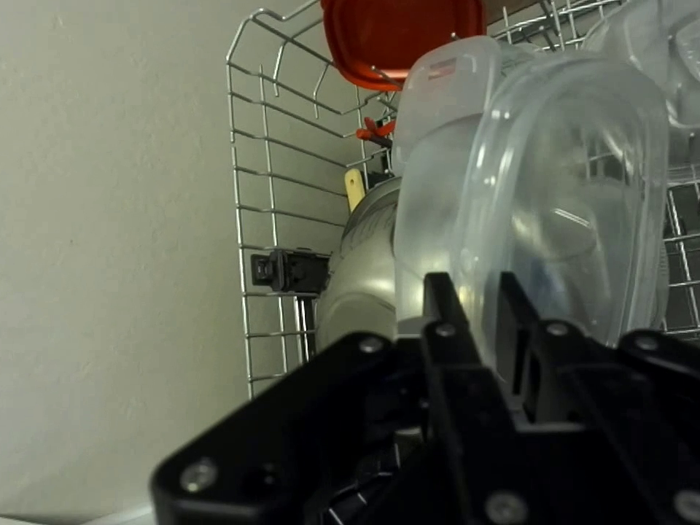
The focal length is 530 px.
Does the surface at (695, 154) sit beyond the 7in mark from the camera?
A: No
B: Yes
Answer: B
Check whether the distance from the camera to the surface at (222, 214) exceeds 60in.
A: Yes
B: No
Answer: B
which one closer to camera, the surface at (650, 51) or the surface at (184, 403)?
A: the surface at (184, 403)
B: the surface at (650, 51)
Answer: B
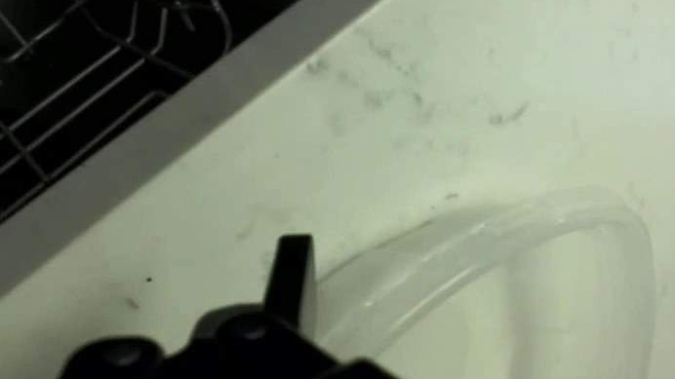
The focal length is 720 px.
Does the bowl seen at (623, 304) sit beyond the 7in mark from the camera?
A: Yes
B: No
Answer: A
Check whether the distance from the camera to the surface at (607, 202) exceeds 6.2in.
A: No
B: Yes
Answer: B
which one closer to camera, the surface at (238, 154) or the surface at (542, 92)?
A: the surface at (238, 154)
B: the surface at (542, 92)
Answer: A
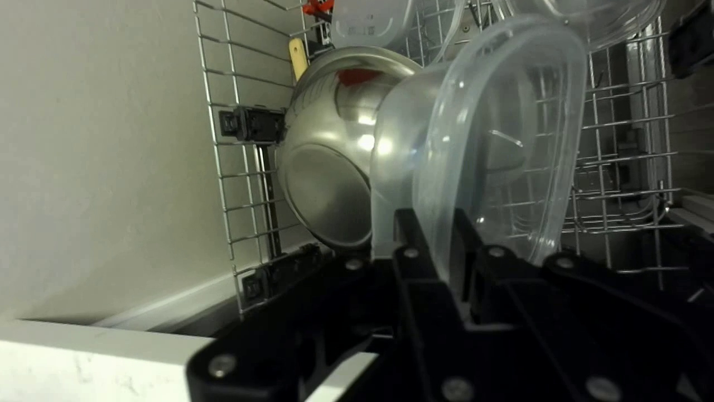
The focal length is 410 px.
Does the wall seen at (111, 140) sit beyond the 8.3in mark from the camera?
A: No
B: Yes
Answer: B
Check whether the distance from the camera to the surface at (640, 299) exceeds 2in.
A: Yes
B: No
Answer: A
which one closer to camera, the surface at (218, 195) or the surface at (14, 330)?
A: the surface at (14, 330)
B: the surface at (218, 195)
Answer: A
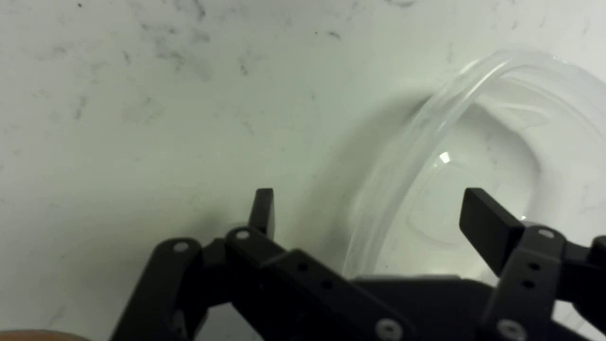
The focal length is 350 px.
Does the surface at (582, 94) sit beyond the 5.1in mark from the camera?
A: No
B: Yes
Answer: B
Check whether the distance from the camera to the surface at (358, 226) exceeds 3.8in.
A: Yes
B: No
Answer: A
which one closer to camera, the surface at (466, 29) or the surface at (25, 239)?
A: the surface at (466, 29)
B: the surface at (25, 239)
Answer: B
